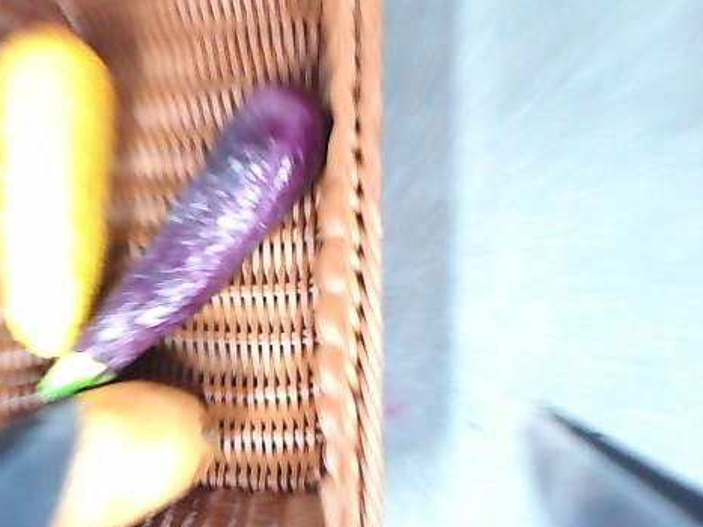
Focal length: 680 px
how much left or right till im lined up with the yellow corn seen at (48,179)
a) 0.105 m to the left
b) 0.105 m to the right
a
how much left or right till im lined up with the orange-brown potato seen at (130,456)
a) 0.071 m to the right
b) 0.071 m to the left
b
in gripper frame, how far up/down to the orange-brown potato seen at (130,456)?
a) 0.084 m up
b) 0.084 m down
b
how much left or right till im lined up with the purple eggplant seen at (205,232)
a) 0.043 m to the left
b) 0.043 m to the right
a
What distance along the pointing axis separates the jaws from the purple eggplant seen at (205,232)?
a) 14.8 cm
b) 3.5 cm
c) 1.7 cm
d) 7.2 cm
a
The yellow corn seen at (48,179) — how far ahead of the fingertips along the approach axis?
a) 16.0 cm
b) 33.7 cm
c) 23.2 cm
a
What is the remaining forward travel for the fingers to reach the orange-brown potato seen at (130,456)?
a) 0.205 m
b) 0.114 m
b
